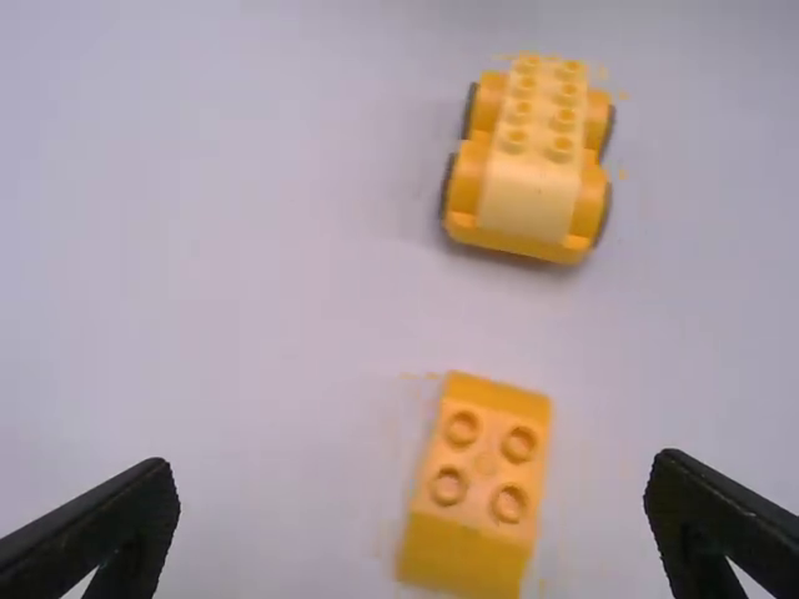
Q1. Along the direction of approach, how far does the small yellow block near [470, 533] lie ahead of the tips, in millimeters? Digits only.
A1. 16

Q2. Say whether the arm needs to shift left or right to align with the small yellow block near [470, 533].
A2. right

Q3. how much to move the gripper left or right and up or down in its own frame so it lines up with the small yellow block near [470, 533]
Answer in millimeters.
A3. right: 15, down: 35

